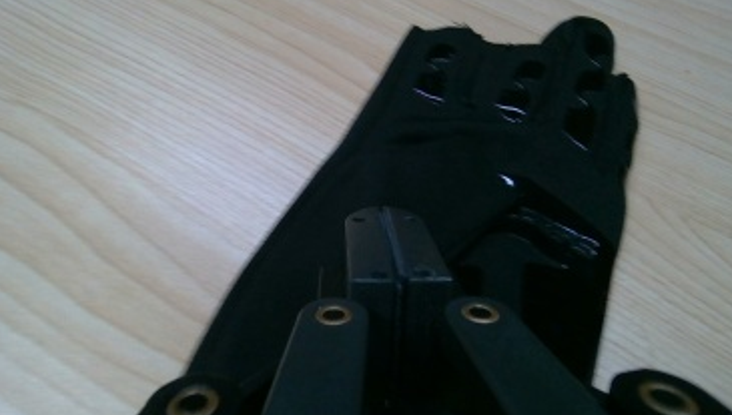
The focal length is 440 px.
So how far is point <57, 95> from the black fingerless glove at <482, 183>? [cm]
16.1 cm

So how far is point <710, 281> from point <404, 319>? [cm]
13.4 cm

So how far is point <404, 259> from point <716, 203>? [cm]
15.3 cm

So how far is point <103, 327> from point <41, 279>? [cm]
2.6 cm

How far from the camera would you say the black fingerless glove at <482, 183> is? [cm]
15.5 cm

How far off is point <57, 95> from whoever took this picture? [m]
0.159 m

